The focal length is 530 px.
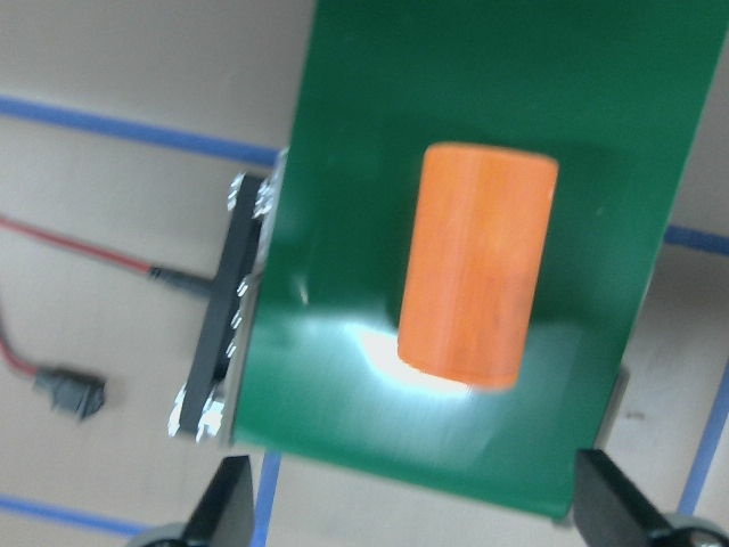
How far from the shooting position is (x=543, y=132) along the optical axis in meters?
0.179

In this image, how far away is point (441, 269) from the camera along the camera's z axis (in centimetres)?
17.5

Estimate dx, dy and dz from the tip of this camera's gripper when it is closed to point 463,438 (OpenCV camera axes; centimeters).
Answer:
(2.4, 0.4, 3.9)

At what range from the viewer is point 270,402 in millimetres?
199

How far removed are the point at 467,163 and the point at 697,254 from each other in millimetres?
162

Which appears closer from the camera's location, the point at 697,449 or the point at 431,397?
the point at 431,397

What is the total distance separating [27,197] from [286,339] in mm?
165

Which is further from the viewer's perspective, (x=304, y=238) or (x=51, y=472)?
(x=51, y=472)

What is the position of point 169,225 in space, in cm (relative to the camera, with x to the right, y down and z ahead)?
(-9.8, -2.5, 26.2)

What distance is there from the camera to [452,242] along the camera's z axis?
17.2 cm

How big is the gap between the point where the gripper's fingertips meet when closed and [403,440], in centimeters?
4.1

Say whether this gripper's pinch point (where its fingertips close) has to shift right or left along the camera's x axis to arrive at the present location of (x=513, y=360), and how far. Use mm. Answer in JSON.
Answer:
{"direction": "right", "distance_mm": 38}

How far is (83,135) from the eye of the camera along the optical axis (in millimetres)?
256

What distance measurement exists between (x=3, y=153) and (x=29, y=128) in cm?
1.8

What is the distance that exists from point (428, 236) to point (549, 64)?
0.070 m

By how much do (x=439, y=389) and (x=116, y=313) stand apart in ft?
0.568

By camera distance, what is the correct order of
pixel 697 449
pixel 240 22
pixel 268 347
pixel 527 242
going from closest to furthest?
pixel 527 242, pixel 268 347, pixel 240 22, pixel 697 449

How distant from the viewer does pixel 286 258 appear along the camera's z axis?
0.628ft

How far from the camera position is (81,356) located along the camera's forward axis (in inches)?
10.80

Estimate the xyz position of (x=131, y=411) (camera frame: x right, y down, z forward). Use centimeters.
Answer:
(-12.5, 7.2, 27.9)

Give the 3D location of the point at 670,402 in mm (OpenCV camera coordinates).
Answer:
(156, 66, 272)

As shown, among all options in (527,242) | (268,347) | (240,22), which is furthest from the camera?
(240,22)

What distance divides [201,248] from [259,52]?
0.321 feet

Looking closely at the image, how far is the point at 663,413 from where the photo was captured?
27.3cm

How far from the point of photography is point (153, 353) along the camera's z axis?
27.4 centimetres

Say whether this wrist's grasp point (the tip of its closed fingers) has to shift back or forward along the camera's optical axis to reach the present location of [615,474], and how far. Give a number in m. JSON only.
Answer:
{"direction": "back", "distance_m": 0.032}

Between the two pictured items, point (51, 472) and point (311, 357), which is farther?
point (51, 472)
